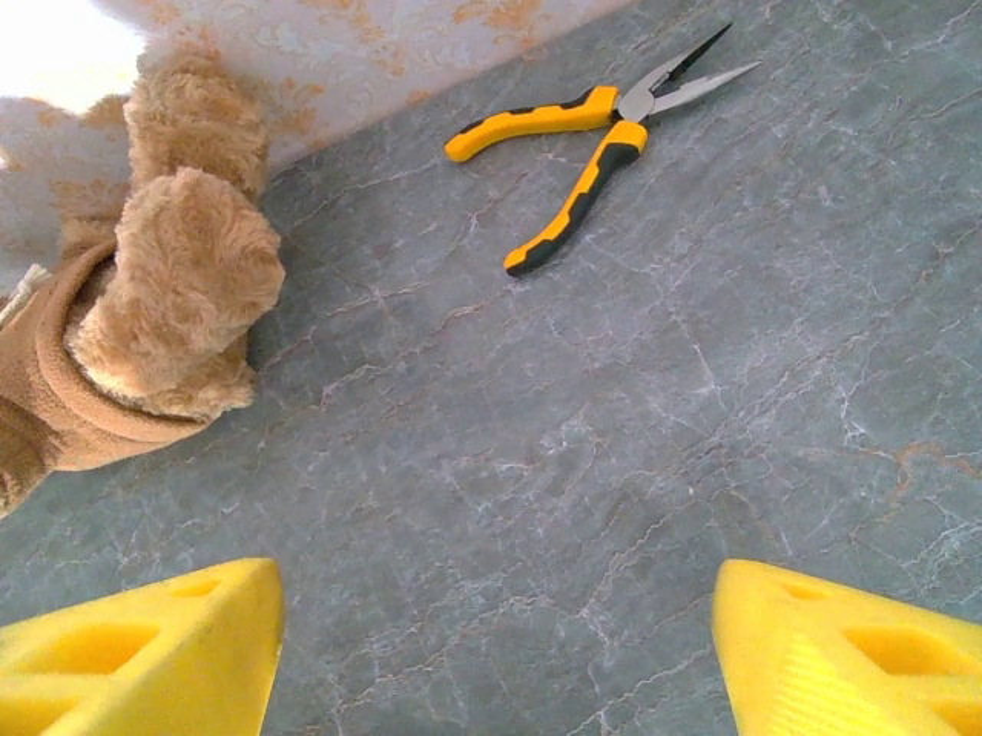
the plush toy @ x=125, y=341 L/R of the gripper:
Left.
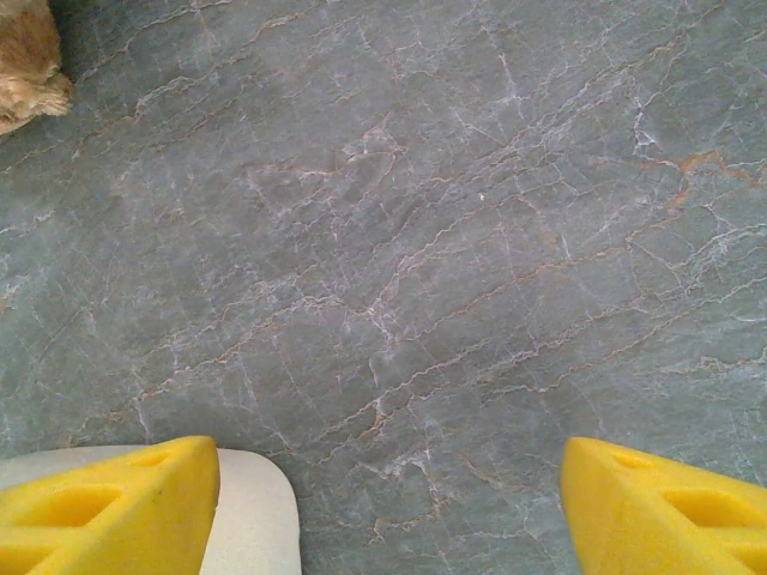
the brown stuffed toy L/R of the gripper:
Left.
